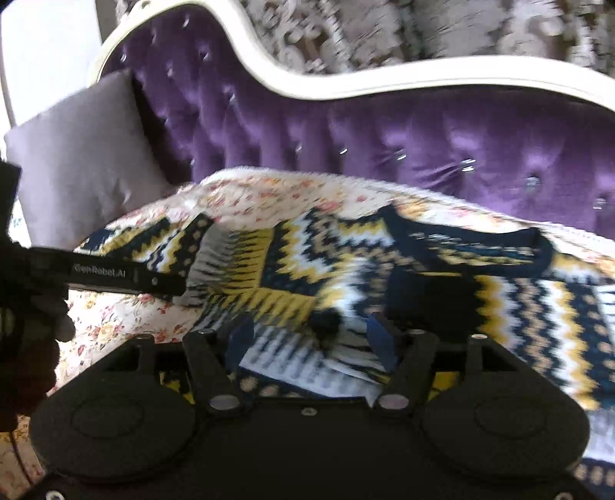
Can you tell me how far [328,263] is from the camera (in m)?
0.258

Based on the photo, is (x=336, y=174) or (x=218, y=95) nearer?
(x=336, y=174)

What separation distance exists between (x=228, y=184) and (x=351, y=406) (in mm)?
485

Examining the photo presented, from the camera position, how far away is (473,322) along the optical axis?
177 mm

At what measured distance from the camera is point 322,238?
0.290 metres

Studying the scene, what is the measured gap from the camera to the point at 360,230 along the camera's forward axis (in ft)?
0.969

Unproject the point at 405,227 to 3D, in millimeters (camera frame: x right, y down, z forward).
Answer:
(99, -26, 287)

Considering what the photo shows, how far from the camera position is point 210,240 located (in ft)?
1.021

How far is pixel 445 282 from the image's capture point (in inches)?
8.36

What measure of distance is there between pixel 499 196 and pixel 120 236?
556 millimetres

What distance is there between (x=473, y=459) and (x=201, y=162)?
68.3cm

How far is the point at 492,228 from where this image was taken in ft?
0.865

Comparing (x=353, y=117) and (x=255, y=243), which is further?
(x=353, y=117)

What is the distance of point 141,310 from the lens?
25.3 cm

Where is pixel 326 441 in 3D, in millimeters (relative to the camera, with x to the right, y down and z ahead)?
(3, 36, 46)

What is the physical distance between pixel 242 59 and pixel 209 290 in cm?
48.9

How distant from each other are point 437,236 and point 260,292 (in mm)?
179

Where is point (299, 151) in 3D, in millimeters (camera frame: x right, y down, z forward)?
(-20, -174, 474)

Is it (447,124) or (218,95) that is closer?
(447,124)

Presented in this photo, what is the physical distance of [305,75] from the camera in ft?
1.464

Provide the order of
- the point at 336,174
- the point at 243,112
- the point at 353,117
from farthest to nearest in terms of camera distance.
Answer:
the point at 243,112, the point at 336,174, the point at 353,117

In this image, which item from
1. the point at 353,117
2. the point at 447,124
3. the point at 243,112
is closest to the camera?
the point at 447,124

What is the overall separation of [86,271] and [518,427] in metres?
0.214
